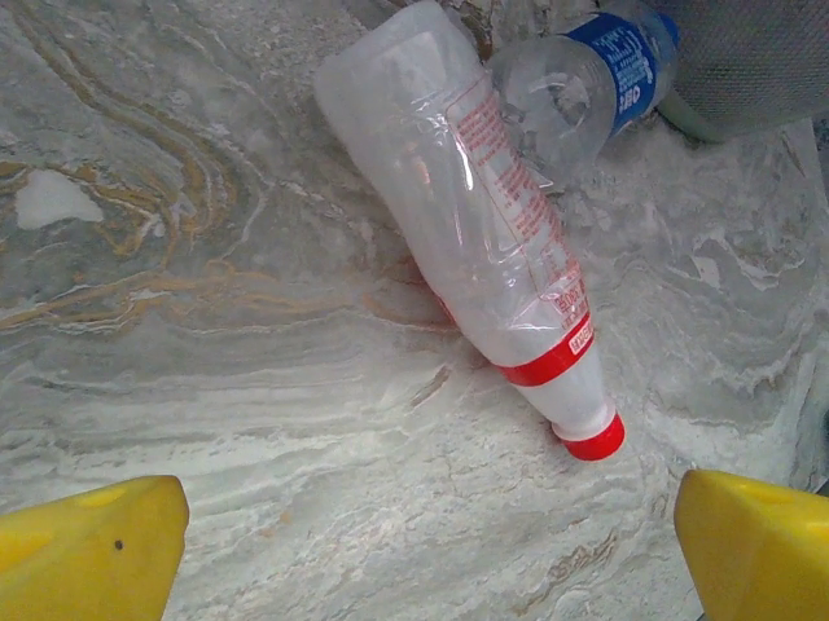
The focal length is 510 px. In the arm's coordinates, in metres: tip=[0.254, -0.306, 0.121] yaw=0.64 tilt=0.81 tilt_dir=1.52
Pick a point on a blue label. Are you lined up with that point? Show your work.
Blue label: pixel (609, 35)
Where the gripper would land if lowered vertically: (265, 445)
Gap right in the picture: about 0.121 m
Gap up in the picture: about 0.171 m
Picture right, in the arm's axes = (cos(yaw), sin(yaw)) = (cos(0.64), sin(0.64)) = (0.802, 0.597)
Picture up, in the arm's axes = (-sin(yaw), cos(yaw)) = (-0.597, 0.802)
Move = gap right * picture right + gap up * picture up = 0.121 * (0.802, 0.597) + 0.171 * (-0.597, 0.802) = (-0.005, 0.209) m
Target = tip + move = (0.254, -0.306) + (-0.005, 0.209) = (0.249, -0.097) m
Distance to move = sqrt((-0.005)^2 + 0.209^2) = 0.209 m
Lined up (within 0.02 m)? 0.209 >= 0.02, so no
